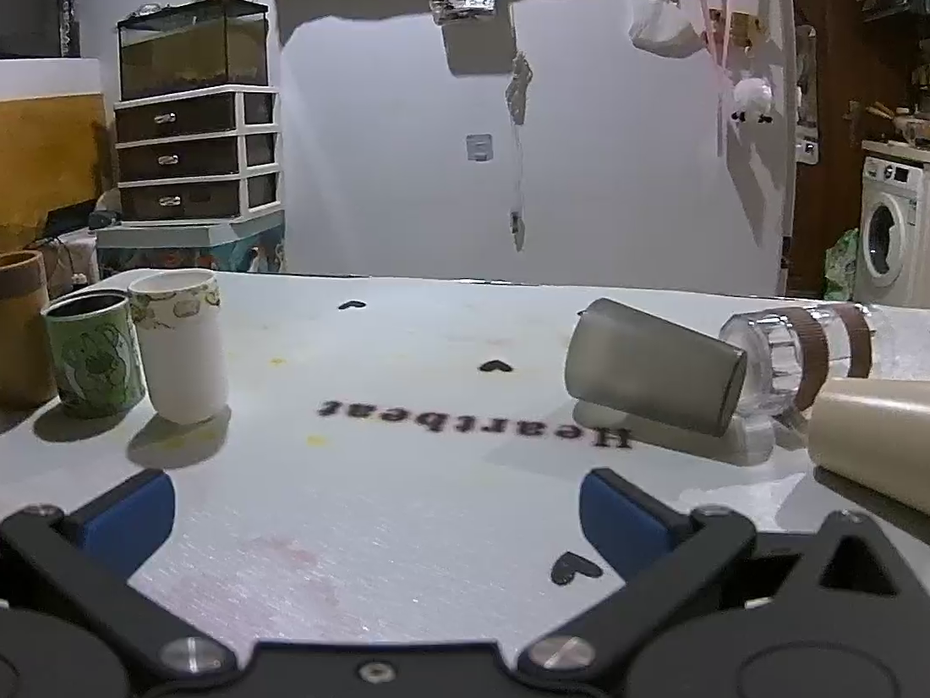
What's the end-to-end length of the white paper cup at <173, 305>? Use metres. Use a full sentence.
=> Based on the photo, the length of the white paper cup at <173, 305> is estimated at 0.11m.
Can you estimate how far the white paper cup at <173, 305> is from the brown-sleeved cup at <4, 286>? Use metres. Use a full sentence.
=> Between the brown-sleeved cup at <4, 286> and the white paper cup at <173, 305>, the distance is 0.16m.
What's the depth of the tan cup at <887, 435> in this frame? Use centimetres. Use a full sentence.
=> The tan cup at <887, 435> is at a depth of 26cm.
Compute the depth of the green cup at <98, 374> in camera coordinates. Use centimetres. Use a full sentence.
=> Along the camera's viewing axis, the green cup at <98, 374> is 43cm out.
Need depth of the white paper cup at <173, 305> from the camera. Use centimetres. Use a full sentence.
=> From the lens, the white paper cup at <173, 305> is about 39cm away.
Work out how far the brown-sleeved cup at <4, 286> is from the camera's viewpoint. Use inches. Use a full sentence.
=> Seen from the camera, the brown-sleeved cup at <4, 286> lies at a depth of 17in.
